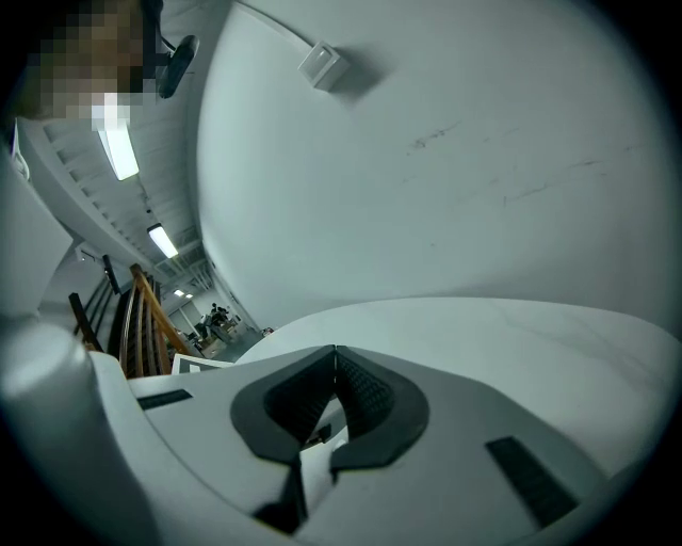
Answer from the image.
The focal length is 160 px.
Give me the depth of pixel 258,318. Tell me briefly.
Along the camera's viewing axis, pixel 258,318 is 2165 mm out.

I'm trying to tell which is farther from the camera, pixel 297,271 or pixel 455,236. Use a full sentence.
Of pixel 297,271 and pixel 455,236, the one with the larger depth is pixel 297,271.

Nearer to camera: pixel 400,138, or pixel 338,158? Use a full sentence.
Weighing pixel 400,138 against pixel 338,158 for camera distance, the nearer is pixel 400,138.

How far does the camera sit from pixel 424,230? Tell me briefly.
The photo places pixel 424,230 at a depth of 313 mm.

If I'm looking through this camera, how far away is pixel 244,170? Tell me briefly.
The camera sees pixel 244,170 at a depth of 596 mm.

